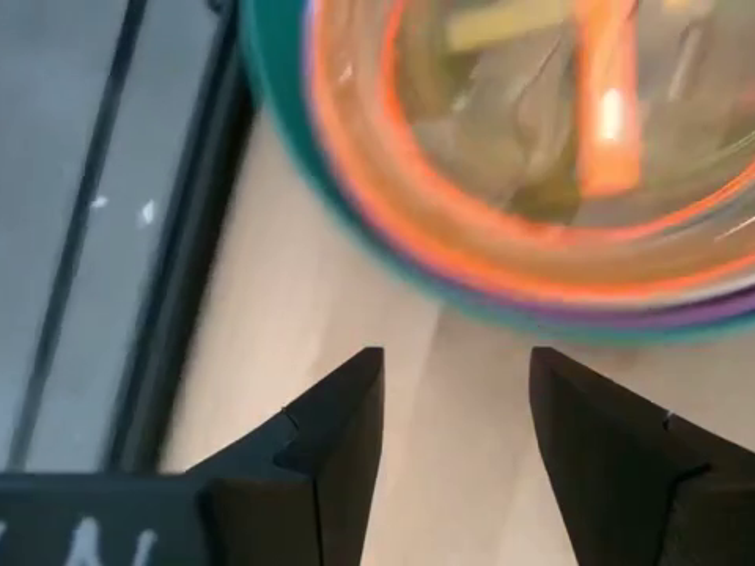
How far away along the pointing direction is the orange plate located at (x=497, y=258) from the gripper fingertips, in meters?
0.049 m
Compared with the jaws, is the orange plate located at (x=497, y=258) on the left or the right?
right
